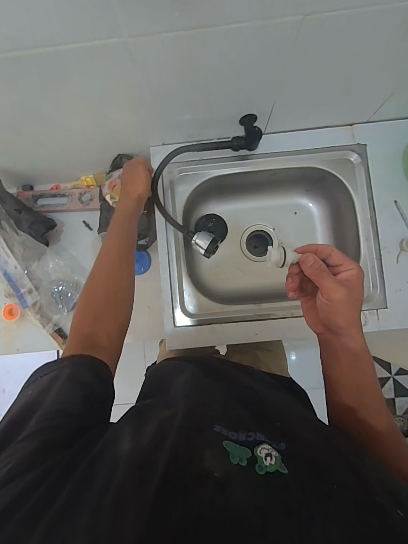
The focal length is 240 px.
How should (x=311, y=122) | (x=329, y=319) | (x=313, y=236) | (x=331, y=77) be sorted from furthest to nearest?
(x=313, y=236)
(x=311, y=122)
(x=331, y=77)
(x=329, y=319)

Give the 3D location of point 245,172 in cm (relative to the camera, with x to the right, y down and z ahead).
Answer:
(10.9, -25.8, 62.9)

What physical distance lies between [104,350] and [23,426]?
0.124m

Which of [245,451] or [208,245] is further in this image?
[208,245]

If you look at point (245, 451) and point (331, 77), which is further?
point (331, 77)

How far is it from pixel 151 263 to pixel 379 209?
2.022 ft

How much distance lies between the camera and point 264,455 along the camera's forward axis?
21.7cm

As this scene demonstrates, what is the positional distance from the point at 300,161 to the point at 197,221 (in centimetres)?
30.7

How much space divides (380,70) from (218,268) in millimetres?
569

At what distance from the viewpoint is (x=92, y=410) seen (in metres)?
0.258

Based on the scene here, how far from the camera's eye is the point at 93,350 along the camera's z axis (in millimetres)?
343

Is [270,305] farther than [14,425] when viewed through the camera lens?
Yes

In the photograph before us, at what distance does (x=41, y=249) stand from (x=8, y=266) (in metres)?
0.127

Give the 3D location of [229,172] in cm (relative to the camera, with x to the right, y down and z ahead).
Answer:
(6.4, -25.4, 61.7)

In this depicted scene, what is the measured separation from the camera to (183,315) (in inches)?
22.36

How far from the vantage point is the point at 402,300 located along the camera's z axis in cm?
56.4

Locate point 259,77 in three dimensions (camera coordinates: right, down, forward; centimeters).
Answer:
(12.4, -43.9, 54.7)

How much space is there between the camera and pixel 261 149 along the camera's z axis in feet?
1.956

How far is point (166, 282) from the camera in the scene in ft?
1.895

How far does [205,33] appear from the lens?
503mm

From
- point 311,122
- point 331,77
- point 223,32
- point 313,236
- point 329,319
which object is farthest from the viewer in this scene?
point 313,236

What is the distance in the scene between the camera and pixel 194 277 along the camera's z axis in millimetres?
688

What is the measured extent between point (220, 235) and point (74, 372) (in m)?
0.519
